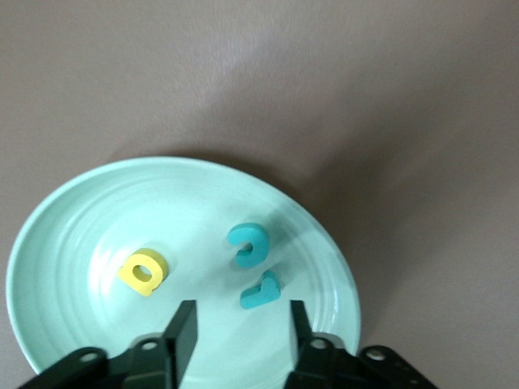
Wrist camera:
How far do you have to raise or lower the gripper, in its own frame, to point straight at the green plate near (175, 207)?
Shift 2.2 inches up.

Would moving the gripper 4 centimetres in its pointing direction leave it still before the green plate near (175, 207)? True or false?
False

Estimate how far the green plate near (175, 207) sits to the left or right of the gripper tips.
My estimate is 1.5 inches to the left.

